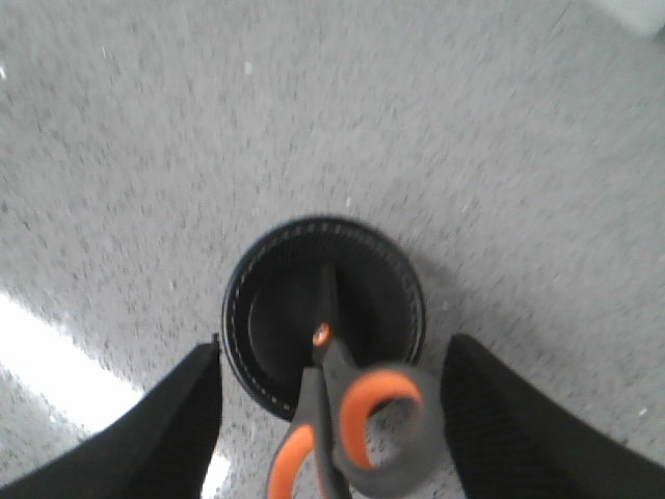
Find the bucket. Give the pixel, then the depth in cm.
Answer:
<261, 312>, 23cm
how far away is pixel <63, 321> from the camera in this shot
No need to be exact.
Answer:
29cm
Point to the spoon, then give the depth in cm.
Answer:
No spoon in view, so I can't say.
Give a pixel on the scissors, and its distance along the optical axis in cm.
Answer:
<358, 426>, 14cm
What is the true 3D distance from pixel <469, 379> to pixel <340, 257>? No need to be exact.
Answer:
15cm
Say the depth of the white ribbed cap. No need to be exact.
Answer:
The camera can't see the white ribbed cap from here.
